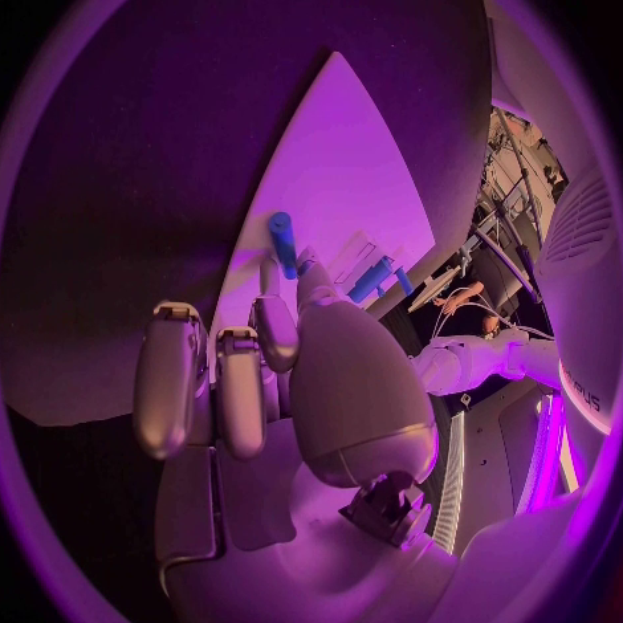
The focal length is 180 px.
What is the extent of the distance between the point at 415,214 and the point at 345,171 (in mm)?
135

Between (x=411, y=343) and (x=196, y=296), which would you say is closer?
(x=196, y=296)

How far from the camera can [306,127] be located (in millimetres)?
69

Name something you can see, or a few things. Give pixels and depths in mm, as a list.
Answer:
- small blue cylinder (284, 243): 108 mm

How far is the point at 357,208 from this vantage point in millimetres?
132

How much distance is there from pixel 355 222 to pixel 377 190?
0.029 m

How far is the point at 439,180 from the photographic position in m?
0.153

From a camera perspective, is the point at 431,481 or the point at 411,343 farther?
the point at 411,343

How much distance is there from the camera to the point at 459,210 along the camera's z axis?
0.834 ft

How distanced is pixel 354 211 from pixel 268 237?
0.071m

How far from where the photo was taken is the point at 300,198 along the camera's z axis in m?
0.101

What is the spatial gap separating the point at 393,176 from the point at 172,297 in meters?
0.188

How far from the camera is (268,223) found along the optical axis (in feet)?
0.343

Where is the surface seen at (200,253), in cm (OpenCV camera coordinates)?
(-7.1, -3.0, 9.9)

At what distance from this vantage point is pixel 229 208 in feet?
0.288

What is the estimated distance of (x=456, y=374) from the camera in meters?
0.303

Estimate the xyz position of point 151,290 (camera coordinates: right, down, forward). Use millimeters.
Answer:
(-113, -12, 96)

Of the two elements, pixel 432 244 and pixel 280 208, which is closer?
pixel 280 208
